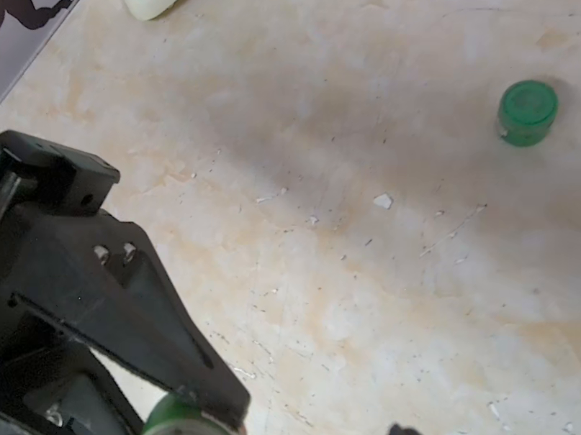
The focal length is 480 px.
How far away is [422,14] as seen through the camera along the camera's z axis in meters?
0.432

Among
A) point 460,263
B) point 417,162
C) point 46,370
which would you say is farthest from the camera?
point 417,162

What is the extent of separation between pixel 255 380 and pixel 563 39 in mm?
334

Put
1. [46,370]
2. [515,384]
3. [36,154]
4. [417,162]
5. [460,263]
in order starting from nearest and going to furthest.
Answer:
[36,154], [46,370], [515,384], [460,263], [417,162]

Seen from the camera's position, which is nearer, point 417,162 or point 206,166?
point 417,162

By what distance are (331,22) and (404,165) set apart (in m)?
0.149

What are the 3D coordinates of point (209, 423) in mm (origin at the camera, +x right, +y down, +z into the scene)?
(-24, 53, 137)

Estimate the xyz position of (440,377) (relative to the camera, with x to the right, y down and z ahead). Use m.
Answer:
(0.096, 0.099, 0.356)

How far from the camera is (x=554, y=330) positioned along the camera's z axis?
0.349m

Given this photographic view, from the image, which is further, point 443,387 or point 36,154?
point 443,387

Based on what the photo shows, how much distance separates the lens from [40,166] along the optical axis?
138mm

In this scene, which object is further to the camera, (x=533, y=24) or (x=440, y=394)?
(x=533, y=24)

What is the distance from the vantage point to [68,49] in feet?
1.760

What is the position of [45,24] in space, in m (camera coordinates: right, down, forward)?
(-0.343, -0.252, 0.614)

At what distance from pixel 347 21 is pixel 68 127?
311 millimetres

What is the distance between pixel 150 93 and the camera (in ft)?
1.595

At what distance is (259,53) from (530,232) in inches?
10.49

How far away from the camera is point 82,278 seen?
12.9 cm

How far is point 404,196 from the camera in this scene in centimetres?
39.4

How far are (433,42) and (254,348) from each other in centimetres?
27.7

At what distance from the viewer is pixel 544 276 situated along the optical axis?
0.358 meters

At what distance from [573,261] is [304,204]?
184 millimetres

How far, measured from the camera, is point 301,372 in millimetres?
378
